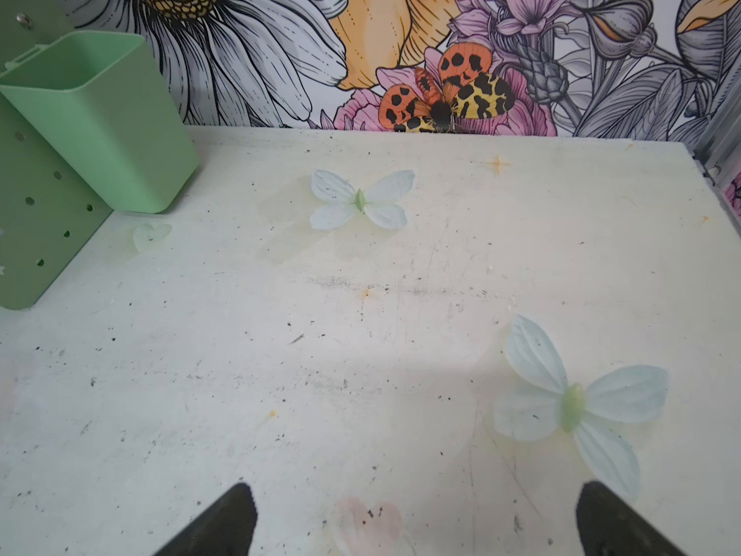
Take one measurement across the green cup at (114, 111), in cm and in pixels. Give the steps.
Actual size ≈ 9.7 cm
Opposite edges: (64, 159), (158, 69)
Size in pixels = √((158 − 64)² + (159 − 69)²) = 130 px
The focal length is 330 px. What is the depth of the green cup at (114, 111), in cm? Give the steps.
Distance = focal length × actual size / size in pixels = 330 × 9.7 / 130 = 24.6 cm
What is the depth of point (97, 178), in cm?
26.8
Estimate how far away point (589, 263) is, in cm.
26.9
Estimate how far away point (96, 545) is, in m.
0.17
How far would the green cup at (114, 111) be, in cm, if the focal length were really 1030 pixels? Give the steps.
Distance = focal length × actual size / size in pixels = 1030 × 9.7 / 130 = 76.9 cm
